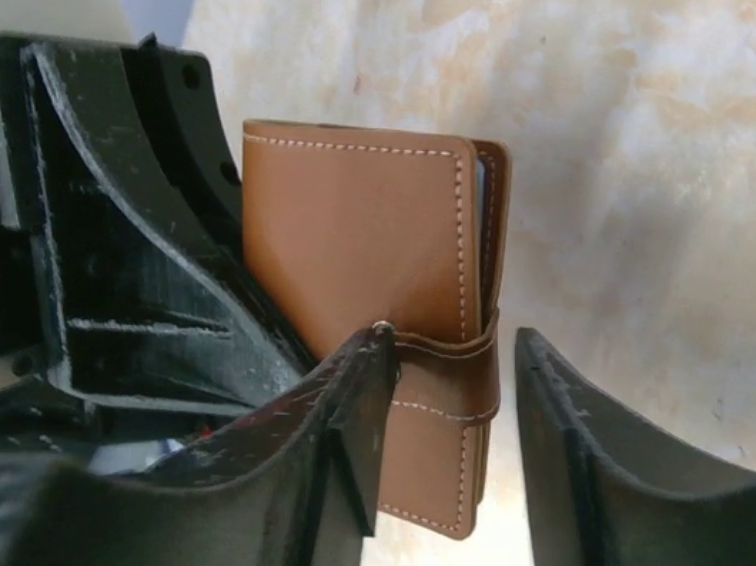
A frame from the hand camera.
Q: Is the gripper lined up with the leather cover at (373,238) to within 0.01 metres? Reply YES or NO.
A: NO
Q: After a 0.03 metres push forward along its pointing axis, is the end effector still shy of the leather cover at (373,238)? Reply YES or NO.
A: NO
